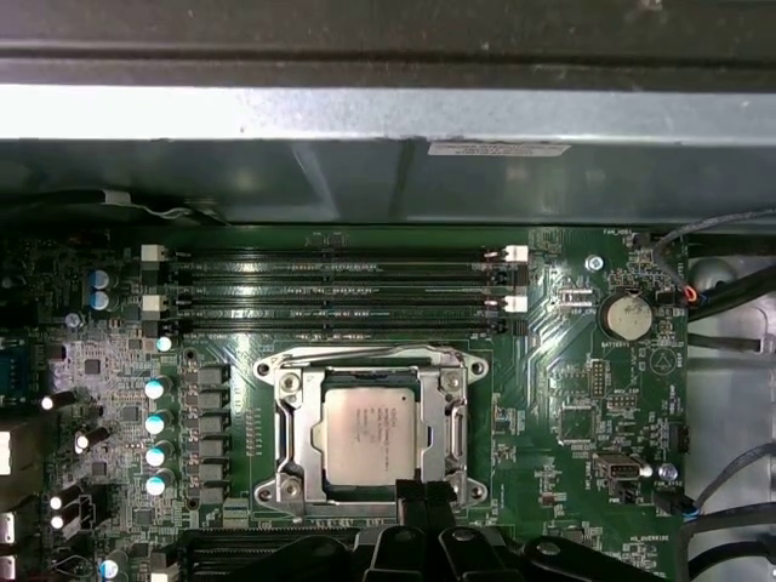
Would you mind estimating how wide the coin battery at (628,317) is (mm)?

24 mm.

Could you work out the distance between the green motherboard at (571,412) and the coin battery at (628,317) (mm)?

49 mm.

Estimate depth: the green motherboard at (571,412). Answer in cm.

21.5 cm.

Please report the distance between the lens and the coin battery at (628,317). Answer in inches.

8.2 in.

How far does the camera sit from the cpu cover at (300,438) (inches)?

8.1 in.

